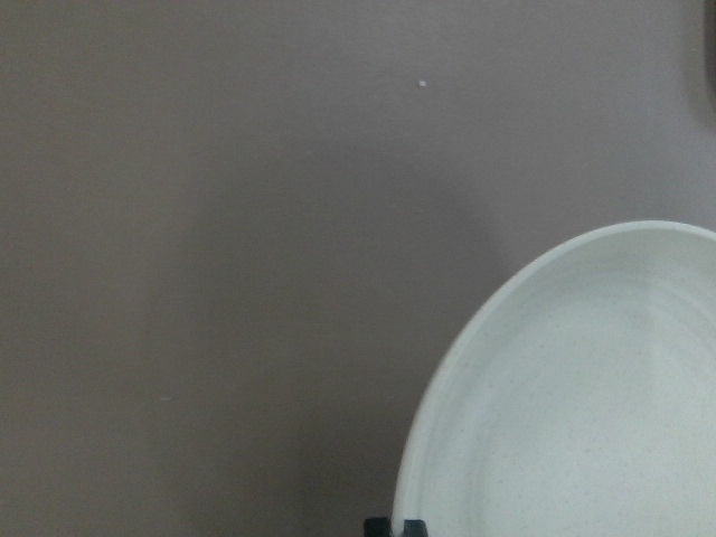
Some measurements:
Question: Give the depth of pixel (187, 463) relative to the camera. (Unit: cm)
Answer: Close to 20.6 cm.

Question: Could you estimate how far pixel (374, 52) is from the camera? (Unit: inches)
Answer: I'd estimate 10.1 in.

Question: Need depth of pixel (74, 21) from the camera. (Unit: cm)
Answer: Approximately 20.2 cm.

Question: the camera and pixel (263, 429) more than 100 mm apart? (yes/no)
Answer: Yes.

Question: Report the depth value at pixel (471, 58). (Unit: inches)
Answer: About 11.1 in from the camera.

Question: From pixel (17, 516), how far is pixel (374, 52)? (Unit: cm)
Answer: My estimate is 24.4 cm.

